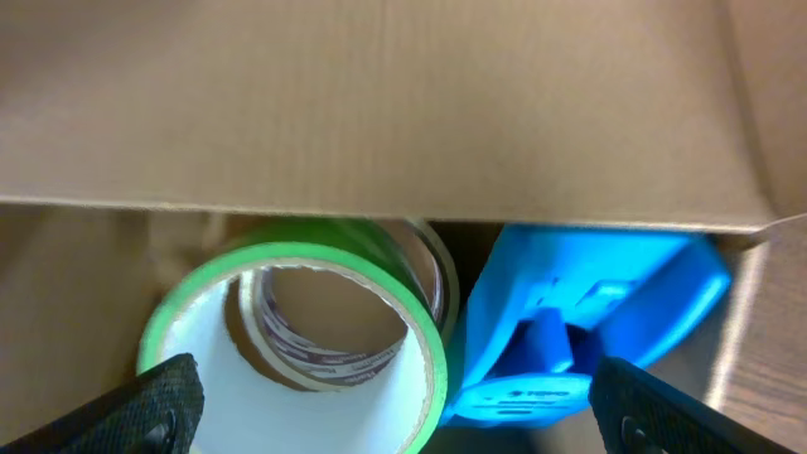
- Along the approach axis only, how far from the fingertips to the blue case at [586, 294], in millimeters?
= 23
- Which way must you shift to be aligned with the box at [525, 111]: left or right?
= right
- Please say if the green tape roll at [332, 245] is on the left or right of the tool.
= left
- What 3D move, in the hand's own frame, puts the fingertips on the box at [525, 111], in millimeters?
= 28 to the right, then 57 up, then 21 forward
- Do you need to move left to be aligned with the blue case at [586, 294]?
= No.
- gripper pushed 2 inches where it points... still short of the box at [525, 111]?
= No.
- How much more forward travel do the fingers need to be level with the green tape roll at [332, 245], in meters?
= 0.026
